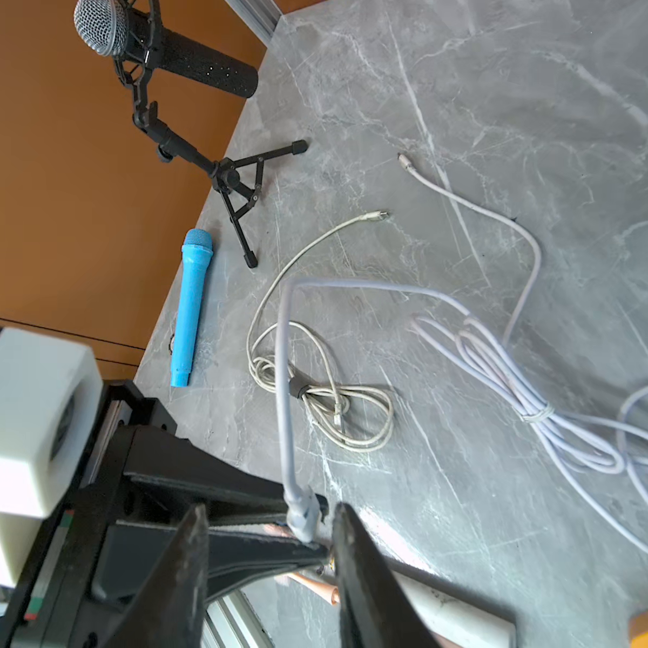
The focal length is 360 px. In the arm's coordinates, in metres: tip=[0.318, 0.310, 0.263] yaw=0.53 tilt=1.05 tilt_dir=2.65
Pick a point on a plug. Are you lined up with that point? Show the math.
Plug: at (301, 513)
Where the gripper would land, going straight down: (505, 489)
Offset right in the picture: about -0.023 m
Offset up in the picture: about -0.002 m
Picture right, in the arm's axes = (cos(yaw), sin(yaw)) = (cos(0.53), sin(0.53)) = (0.863, 0.506)
Picture up, in the arm's axes = (-sin(yaw), cos(yaw)) = (-0.506, 0.863)
Move = offset right * picture right + offset up * picture up = -0.023 * (0.863, 0.506) + (-0.002) * (-0.506, 0.863) = (-0.019, -0.013) m
Target = tip + move = (0.318, 0.310) + (-0.019, -0.013) = (0.299, 0.297) m
Distance to move = sqrt((-0.019)^2 + (-0.013)^2) = 0.023 m
Lined up (within 0.02 m)? 0.023 >= 0.02, so no
